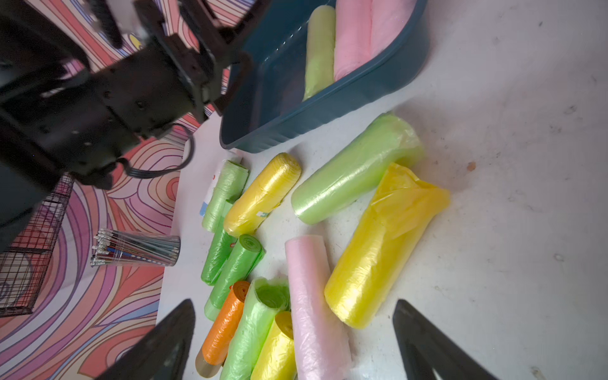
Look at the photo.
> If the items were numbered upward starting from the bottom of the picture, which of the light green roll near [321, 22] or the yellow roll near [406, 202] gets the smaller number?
The yellow roll.
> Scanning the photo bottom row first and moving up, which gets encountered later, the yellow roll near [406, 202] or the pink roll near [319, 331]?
The yellow roll.
